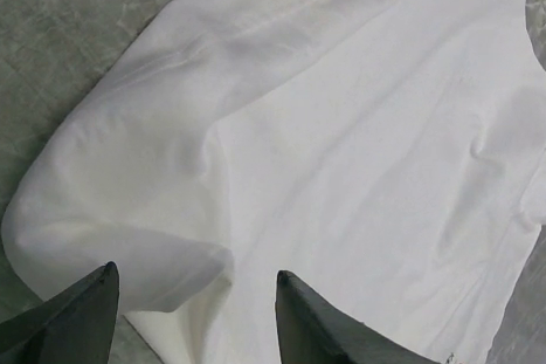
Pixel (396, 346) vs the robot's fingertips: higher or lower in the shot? In the shot, pixel (396, 346) appears lower than the robot's fingertips.
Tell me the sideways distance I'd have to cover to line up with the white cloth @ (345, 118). That's 8.7 centimeters to the right.
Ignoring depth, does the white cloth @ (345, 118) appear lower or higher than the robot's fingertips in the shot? The white cloth @ (345, 118) is higher in the shot.
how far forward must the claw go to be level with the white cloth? 15.5 centimeters along the approach axis.
